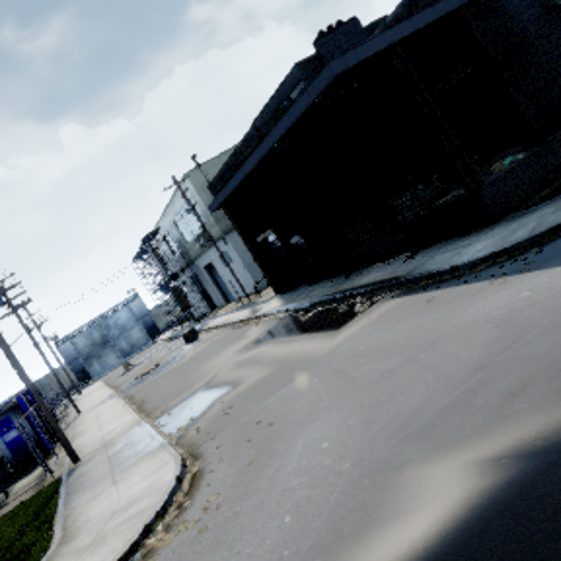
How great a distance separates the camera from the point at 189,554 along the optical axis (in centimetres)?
835

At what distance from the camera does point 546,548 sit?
4799 millimetres

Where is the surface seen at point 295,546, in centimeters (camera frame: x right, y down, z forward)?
(14, 294, 694)

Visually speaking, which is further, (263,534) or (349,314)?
(349,314)

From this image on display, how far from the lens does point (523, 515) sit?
5310mm

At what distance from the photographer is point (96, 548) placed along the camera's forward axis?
1018 centimetres

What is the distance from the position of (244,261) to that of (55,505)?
29723mm

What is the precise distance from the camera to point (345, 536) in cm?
654

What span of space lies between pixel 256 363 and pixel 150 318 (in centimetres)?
5867

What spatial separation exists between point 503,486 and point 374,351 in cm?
690

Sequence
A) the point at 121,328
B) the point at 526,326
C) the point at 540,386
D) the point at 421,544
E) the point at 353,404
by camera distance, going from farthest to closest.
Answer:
1. the point at 121,328
2. the point at 353,404
3. the point at 526,326
4. the point at 540,386
5. the point at 421,544

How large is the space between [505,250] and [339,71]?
638 centimetres

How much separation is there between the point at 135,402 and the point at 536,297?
2151 cm

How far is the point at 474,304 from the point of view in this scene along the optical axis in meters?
11.9

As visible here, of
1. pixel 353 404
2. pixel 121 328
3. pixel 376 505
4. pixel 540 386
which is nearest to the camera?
pixel 376 505

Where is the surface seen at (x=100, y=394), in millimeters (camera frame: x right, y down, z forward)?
(-12623, 7925, 42414)

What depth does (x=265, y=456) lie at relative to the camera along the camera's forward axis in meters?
10.4

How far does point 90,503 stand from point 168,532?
4693 millimetres

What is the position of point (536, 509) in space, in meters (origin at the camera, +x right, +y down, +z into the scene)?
(2.06, 1.87, 5.29)

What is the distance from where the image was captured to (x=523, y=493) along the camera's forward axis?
5589 millimetres

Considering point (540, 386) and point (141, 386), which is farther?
point (141, 386)

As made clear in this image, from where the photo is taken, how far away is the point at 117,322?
74.7m

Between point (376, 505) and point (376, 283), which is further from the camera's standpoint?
point (376, 283)
